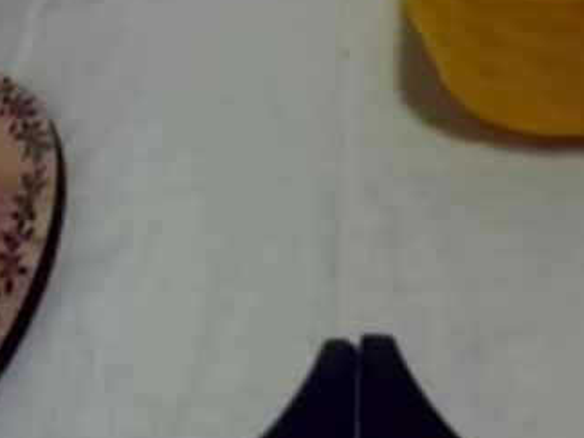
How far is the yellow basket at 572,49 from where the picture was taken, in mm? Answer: roughly 255 mm
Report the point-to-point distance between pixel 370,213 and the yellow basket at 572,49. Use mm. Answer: roughly 114 mm
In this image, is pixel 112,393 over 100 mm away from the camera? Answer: yes
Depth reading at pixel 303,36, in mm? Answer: roughly 395 mm
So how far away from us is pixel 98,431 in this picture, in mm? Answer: roughly 279 mm
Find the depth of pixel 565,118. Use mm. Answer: roughly 295 mm
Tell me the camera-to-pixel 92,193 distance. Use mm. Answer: roughly 359 mm
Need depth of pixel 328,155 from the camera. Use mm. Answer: roughly 339 mm
